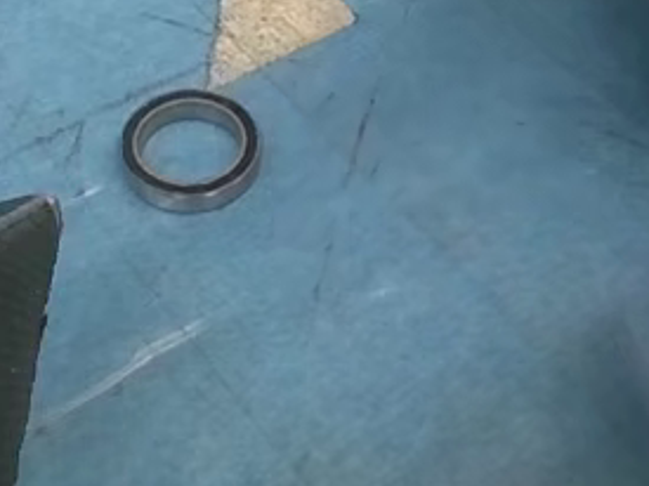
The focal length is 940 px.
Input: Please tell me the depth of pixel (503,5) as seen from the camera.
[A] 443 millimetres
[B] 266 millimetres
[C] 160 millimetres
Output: [C] 160 millimetres
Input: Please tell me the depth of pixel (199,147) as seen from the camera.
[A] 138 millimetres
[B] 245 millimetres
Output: [A] 138 millimetres
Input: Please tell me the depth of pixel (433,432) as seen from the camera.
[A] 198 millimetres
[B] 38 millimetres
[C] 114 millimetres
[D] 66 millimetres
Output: [C] 114 millimetres
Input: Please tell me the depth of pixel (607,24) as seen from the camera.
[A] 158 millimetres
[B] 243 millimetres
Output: [A] 158 millimetres
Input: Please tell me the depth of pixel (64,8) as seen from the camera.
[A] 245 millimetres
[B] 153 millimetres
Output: [B] 153 millimetres
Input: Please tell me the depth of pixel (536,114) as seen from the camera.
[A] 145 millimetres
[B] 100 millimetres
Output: [A] 145 millimetres
